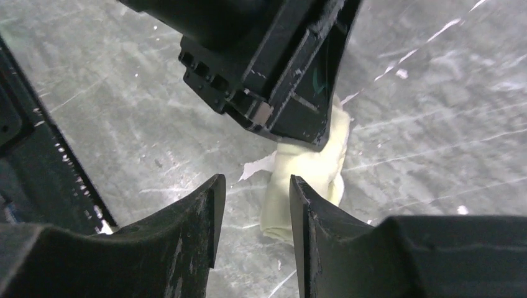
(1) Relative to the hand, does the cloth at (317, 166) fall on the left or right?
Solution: right
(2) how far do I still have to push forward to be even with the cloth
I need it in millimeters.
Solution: 34
